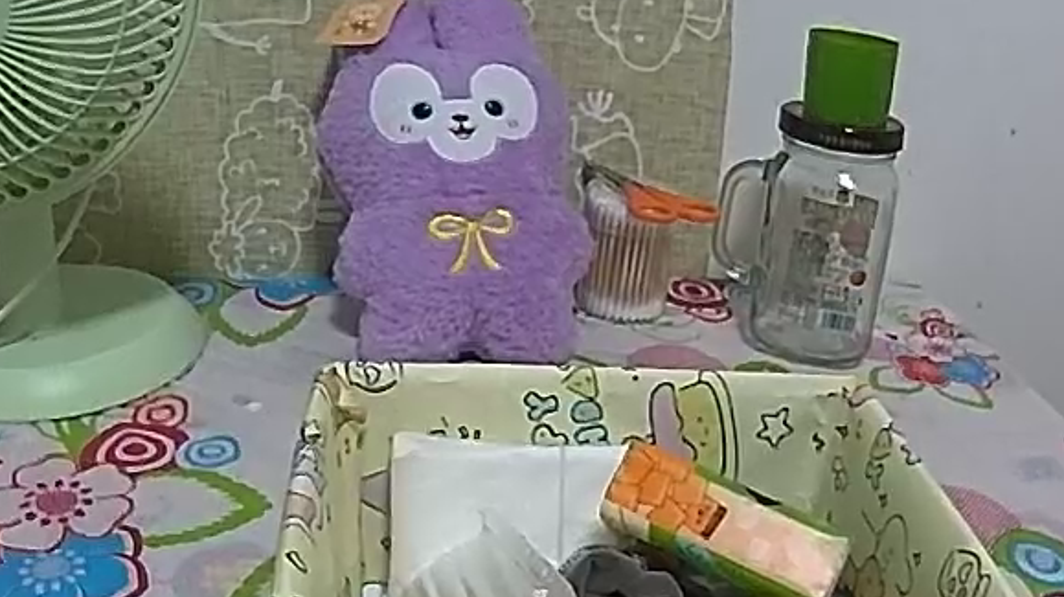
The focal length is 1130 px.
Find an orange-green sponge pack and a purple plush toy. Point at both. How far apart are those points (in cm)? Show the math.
Orange-green sponge pack: at (730, 533), depth ≈ 31.3 cm
Purple plush toy: at (464, 202), depth ≈ 58.7 cm
Gap across the image ≈ 15.8 cm
Depth gap = 58.7 − 31.3 = 27.4 cm
Straight-line distance = √(gap across the image² + depth gap²) = √(15.8² + 27.4²) = 31.6 cm
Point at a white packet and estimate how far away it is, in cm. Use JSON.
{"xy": [482, 506], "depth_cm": 37.1}
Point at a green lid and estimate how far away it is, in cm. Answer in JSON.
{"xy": [851, 79], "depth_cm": 55.9}
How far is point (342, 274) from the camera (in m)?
0.61
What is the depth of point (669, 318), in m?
0.68
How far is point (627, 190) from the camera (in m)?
0.64
